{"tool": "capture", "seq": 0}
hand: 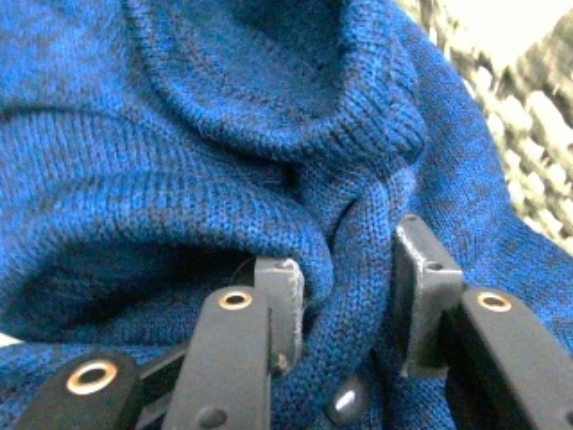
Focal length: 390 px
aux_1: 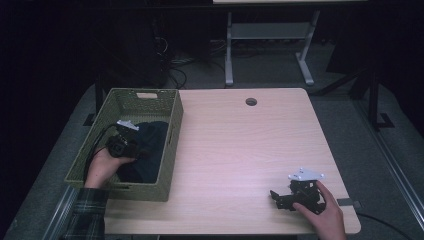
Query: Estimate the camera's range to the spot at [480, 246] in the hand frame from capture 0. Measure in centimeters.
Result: 9.7cm
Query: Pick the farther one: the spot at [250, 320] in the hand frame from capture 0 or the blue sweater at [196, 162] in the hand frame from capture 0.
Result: the blue sweater at [196, 162] in the hand frame from capture 0
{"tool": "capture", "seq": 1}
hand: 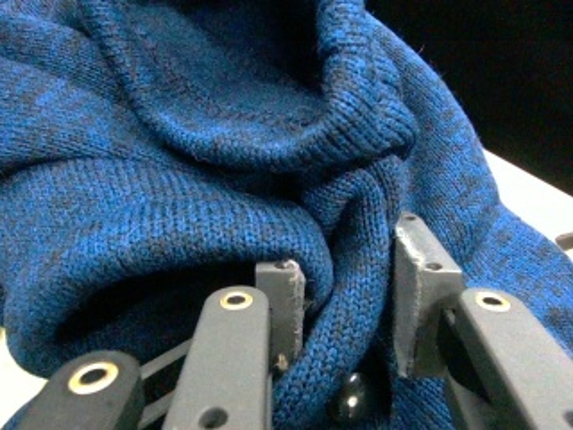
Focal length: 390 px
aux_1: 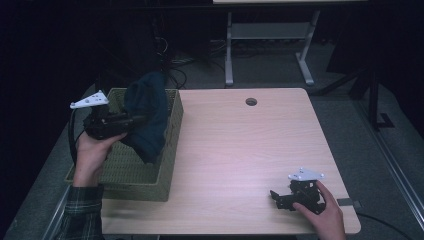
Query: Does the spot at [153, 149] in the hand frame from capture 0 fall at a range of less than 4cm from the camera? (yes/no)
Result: no
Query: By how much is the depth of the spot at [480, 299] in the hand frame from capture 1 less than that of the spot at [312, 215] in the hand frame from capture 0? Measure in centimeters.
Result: 2.3cm
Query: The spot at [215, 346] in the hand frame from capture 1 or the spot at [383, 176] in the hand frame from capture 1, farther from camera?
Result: the spot at [383, 176] in the hand frame from capture 1
